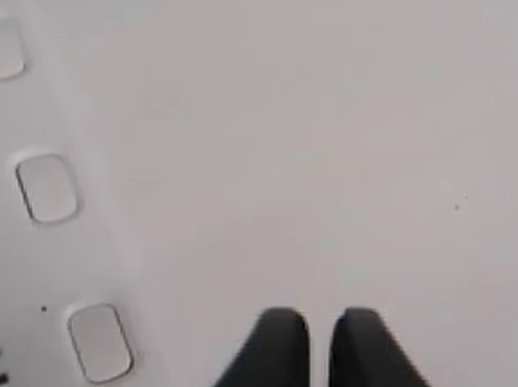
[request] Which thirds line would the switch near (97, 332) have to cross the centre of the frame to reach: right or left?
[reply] right
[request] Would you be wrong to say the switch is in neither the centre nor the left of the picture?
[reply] yes
